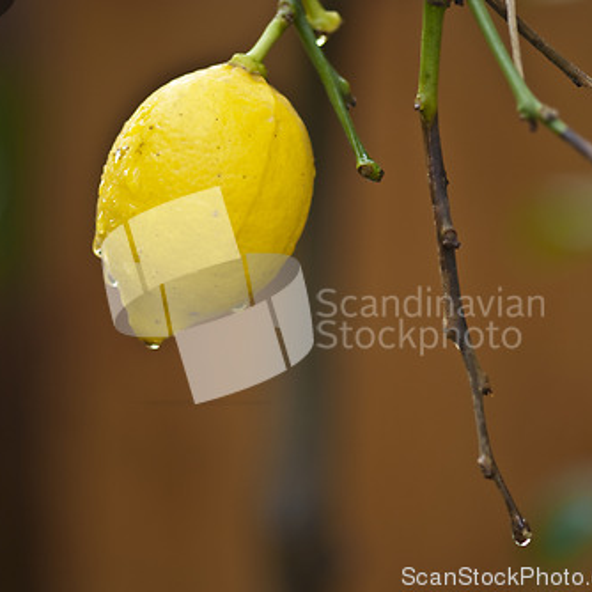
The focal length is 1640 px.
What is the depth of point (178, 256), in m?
0.452
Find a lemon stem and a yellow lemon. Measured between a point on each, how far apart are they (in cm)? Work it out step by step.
Lemon stem: pixel (264, 43), depth ~ 47.4 cm
Yellow lemon: pixel (213, 156), depth ~ 44.9 cm
Gap across the image ~ 3.7 cm
Depth gap = 47.4 - 44.9 = 2.5 cm
Total distance = sqrt(gap across the image**2 + depth gap**2) = sqrt(3.7**2 + 2.5**2) = 4.5 cm
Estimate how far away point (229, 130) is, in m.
0.455
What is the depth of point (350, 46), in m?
0.617
